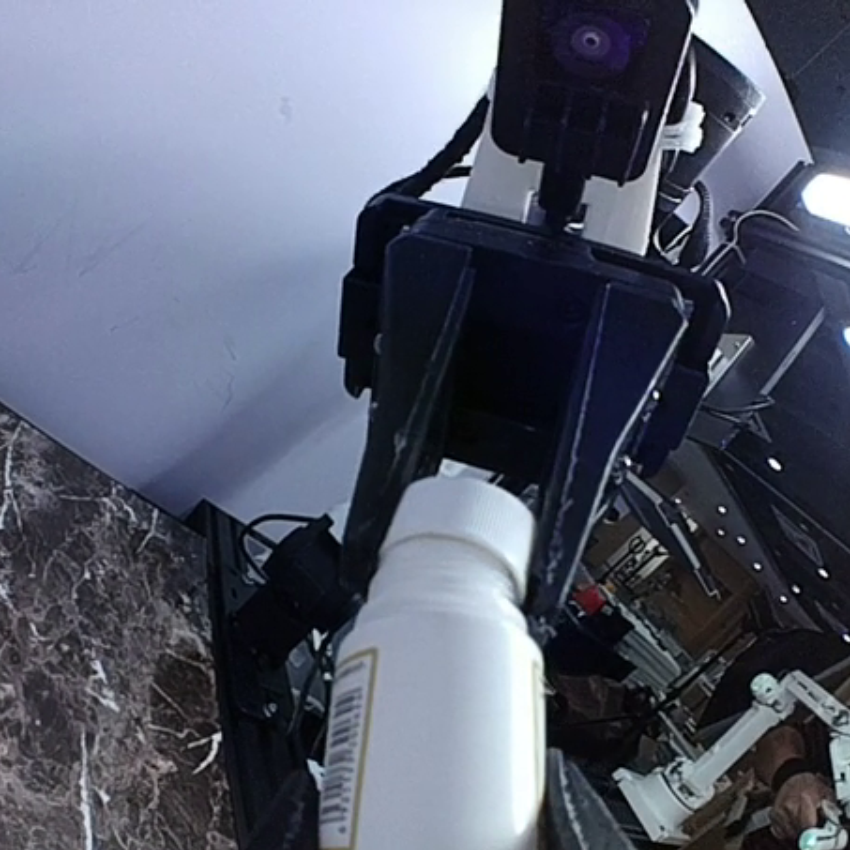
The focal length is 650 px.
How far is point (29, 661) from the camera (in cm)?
35.4
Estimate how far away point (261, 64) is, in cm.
52.8
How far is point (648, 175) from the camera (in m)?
0.14
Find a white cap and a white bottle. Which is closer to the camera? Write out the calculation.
White cap: pixel (473, 511), depth ≈ 10.8 cm
White bottle: pixel (436, 745), depth ≈ 7.8 cm
Compare the depths: 7.8 < 10.8
Closer: white bottle
